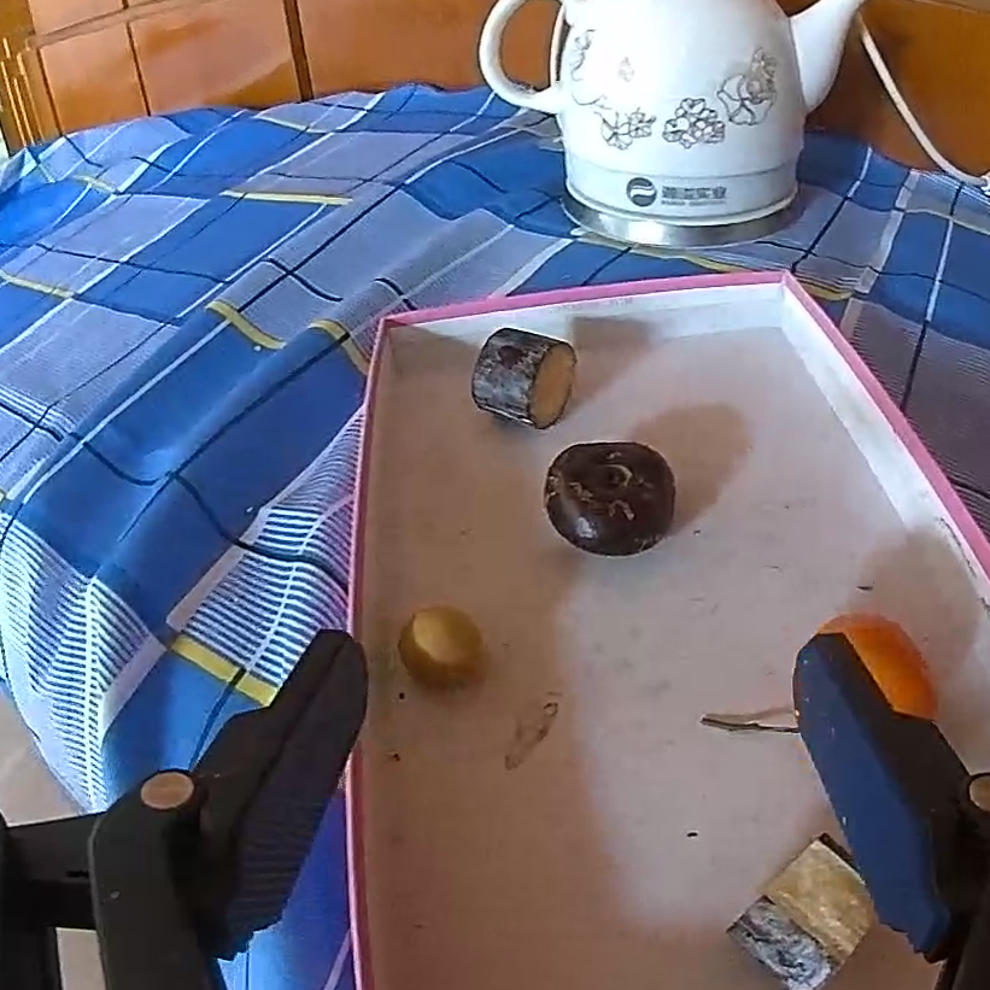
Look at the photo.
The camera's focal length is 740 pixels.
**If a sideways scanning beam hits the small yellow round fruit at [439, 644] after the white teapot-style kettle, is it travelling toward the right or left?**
left

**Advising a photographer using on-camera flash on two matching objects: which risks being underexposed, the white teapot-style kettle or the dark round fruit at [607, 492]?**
the white teapot-style kettle

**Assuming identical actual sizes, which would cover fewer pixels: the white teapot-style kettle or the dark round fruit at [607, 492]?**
the white teapot-style kettle

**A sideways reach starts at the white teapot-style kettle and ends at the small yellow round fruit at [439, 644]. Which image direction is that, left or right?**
left

